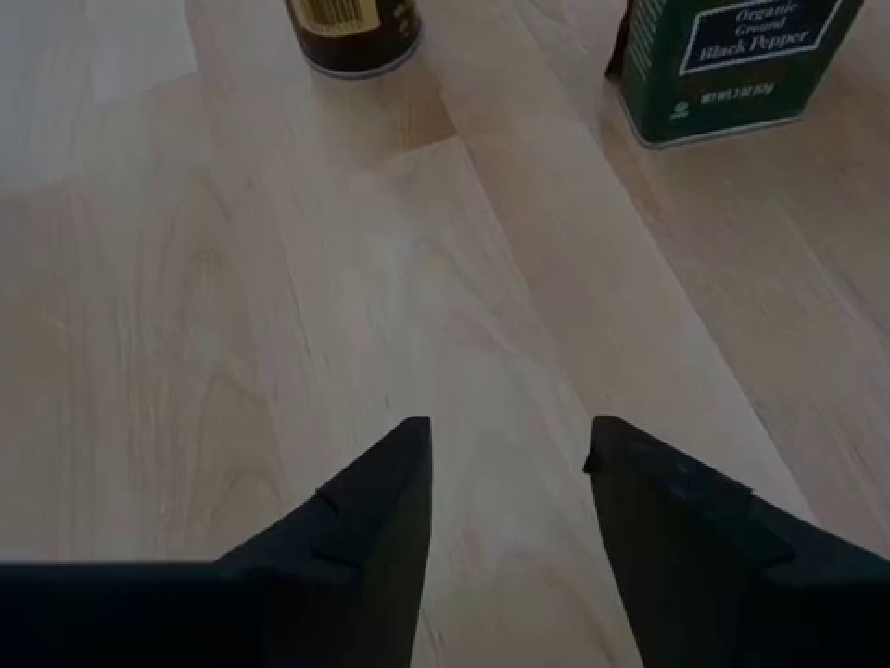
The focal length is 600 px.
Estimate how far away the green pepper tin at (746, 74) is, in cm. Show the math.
Real span ≈ 6.9 cm
Opposite edges: (609, 74), (822, 74)
Apparent span = 822 - 609 = 213 px
Depth = focal length * real span / apparent span = 600 * 6.9 / 213 = 19.4 cm
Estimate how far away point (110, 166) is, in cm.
22.4
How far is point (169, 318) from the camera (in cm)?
19.4
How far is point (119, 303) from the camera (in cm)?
19.8
